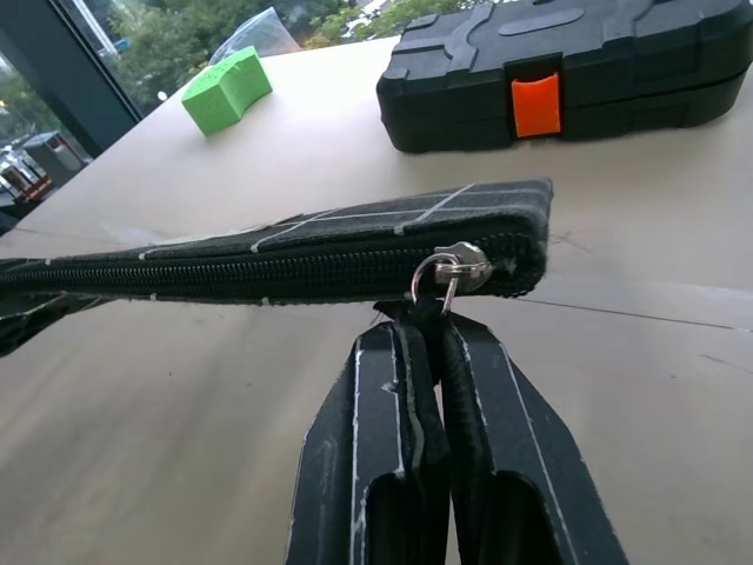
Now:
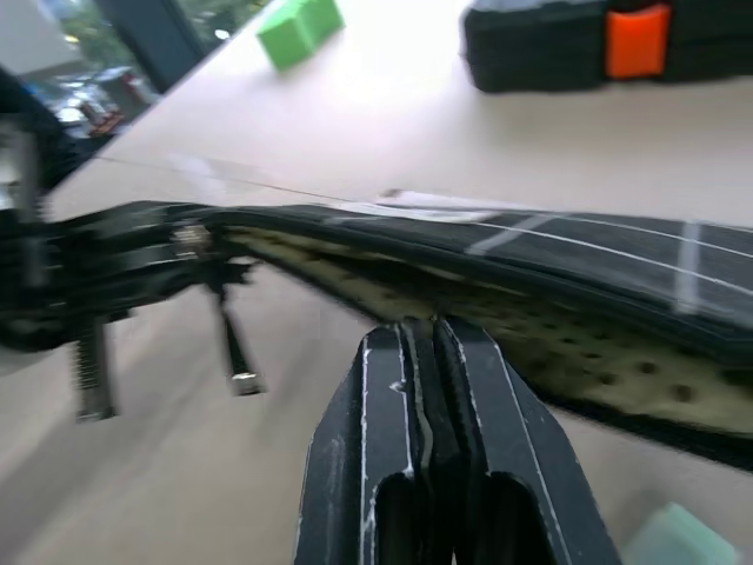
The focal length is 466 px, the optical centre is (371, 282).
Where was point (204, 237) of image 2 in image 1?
moved
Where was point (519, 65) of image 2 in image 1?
[434, 127]
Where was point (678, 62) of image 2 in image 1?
[575, 123]
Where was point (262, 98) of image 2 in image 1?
[190, 163]
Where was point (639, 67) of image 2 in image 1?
[542, 128]
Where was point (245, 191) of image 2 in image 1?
hidden
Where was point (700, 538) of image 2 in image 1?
out of view
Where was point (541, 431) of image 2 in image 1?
on the gripper
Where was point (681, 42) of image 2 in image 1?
[577, 105]
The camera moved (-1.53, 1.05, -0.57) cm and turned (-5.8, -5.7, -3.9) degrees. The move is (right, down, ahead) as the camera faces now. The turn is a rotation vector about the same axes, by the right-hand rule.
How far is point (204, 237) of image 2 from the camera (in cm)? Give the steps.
Same point in image 1: it moved, so can't triangulate
Depth: about 14.9 cm
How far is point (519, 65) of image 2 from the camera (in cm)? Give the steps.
Same point in image 1: (434, 127)
Lens distortion: small
Corrected for the turn = (434, 127) rotated by (5.8, 5.7, 3.9) degrees = (498, 75)
Disparity in x = 498 - 519 = -21 px
Pixels from centre = 498 - 371 = 127 px
Depth = (focal length * move right - pixels from centre * move ahead) / disparity = (466 * (-1.53) - 127 * (-0.57)) / (-21) = (-712.98 - (-72.39)) / (-21) = -640.59 / (-21) = 30.5 cm
